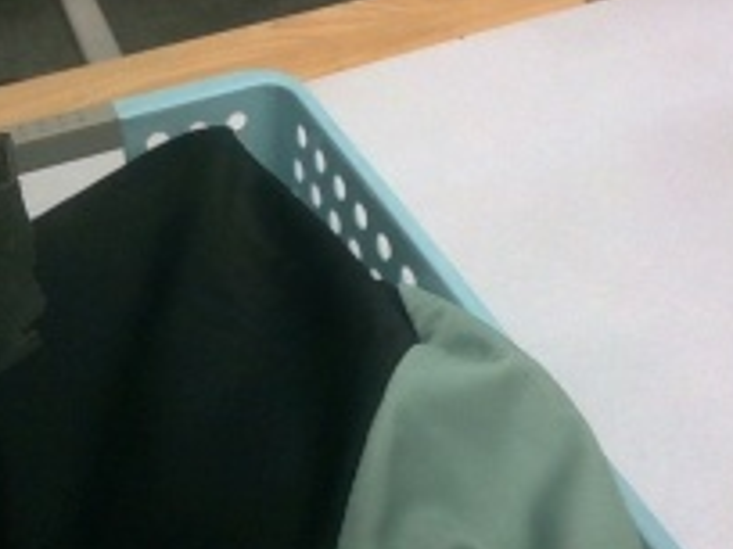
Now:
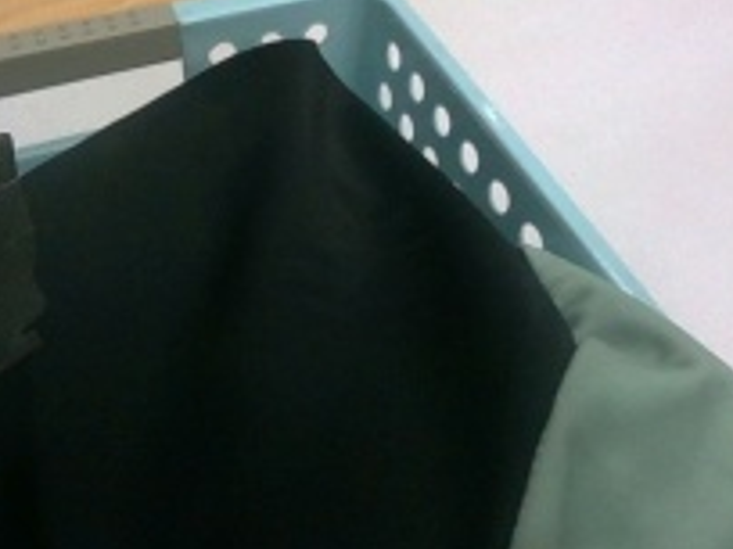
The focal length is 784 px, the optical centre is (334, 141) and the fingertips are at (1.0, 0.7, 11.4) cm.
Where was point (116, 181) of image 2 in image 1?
[64, 247]
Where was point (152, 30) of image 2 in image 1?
[94, 126]
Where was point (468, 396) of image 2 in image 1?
[327, 391]
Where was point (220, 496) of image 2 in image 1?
[142, 484]
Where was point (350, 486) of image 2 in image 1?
[238, 464]
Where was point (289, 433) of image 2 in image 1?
[194, 431]
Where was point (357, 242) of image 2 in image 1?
[254, 282]
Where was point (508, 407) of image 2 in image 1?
[354, 395]
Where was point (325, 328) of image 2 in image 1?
[224, 349]
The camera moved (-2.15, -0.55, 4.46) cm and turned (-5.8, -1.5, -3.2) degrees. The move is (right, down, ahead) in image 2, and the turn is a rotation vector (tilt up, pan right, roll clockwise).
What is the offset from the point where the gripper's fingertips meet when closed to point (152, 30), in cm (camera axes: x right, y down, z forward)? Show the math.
In image 1: (94, 126)
Lens distortion: small
With the camera's turn undone = (94, 126) rotated by (5.8, 1.5, 3.2) degrees = (118, 34)
Disparity in x = 118 - 152 = -34 px
Pixels from centre = 118 - 334 = -216 px
Depth = (focal length × move right - pixels from centre × move ahead) / disparity = (784 × (-2.15) - (-216) × 4.46) / (-34) = (-1685.6 - (-963.36)) / (-34) = -722.24 / (-34) = 21.2 cm
Right of the camera = (x - centre x) × depth / focal length = (152 - 334) × 21.2 / 784 = -4.9 cm
Down from the camera = (y - centre y) × depth / focal length = (30 - 141) × 21.2 / 784 = -3.0 cm
Offset = (right, down, depth) - fingertips = (-4.9, -3.0, 21.2) - (1.0, 0.7, 11.4) = (-5.9, -3.7, 9.8) cm
Is that point where the fingertips would close? no
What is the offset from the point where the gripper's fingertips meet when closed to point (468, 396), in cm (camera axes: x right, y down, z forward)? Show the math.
In image 1: (327, 391)
Lens distortion: small
With the camera's turn undone = (327, 391) rotated by (5.8, 1.5, 3.2) degrees = (336, 306)
Disparity in x = 336 - 468 = -132 px
Pixels from centre = 336 - 334 = 2 px
Depth = (focal length × move right - pixels from centre × move ahead) / disparity = (784 × (-2.15) - 2 × 4.46) / (-132) = (-1685.6 - 8.92) / (-132) = -1694.52 / (-132) = 12.8 cm
Right of the camera = (x - centre x) × depth / focal length = (468 - 334) × 12.8 / 784 = 2.2 cm
Down from the camera = (y - centre y) × depth / focal length = (396 - 141) × 12.8 / 784 = 4.2 cm
Offset = (right, down, depth) - fingertips = (2.2, 4.2, 12.8) - (1.0, 0.7, 11.4) = (1.2, 3.5, 1.4) cm
Is that point where the fingertips would close? no
